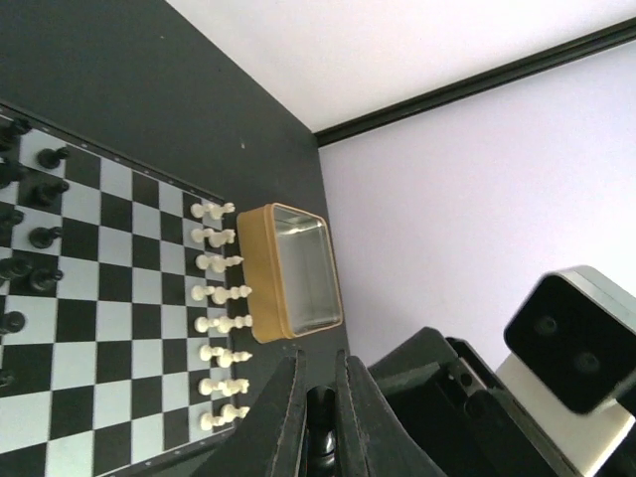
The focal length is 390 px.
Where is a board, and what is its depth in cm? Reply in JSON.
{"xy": [102, 399], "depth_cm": 29.2}
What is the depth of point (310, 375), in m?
0.62
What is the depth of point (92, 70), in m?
0.37
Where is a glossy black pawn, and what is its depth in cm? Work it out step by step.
Pixel: (50, 158)
Edge pixels: (37, 160), (67, 156)
Span in pixels = sqrt((67 - 37)^2 + (160 - 156)^2) = 30 px
True span ≈ 2.2 cm
Depth = focal length * true span / span in pixels = 390 * 2.2 / 30 = 28.6 cm
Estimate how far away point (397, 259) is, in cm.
84.1
